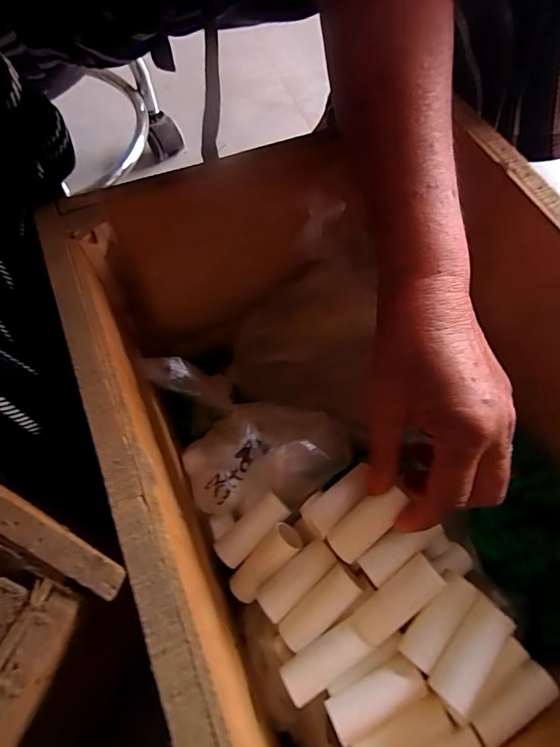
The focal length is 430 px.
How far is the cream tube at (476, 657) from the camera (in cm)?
23.6
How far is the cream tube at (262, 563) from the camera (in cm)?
28.8
